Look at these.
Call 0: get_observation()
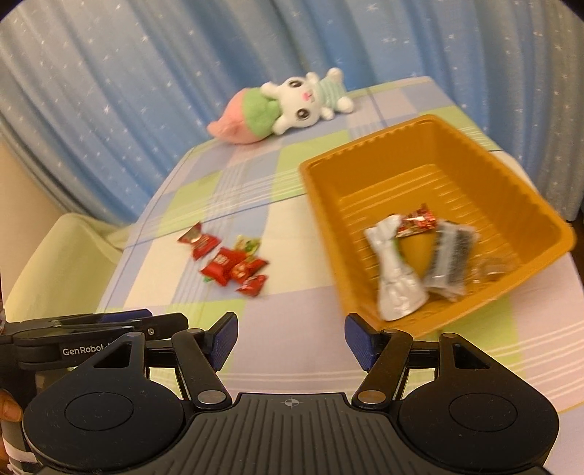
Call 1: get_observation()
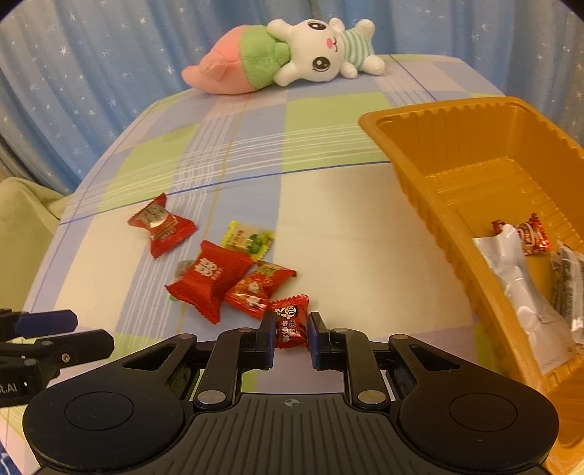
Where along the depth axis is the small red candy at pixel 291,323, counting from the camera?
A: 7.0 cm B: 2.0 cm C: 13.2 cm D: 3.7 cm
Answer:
C
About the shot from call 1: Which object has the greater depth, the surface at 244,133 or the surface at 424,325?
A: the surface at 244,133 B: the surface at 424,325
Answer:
A
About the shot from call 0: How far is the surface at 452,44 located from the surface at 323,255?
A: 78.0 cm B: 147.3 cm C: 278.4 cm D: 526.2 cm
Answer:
A
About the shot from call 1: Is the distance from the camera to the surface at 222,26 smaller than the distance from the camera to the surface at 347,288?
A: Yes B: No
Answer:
B
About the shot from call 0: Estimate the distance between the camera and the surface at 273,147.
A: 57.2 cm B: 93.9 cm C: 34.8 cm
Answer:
A
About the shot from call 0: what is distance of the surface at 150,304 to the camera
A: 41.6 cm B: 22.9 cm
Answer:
A
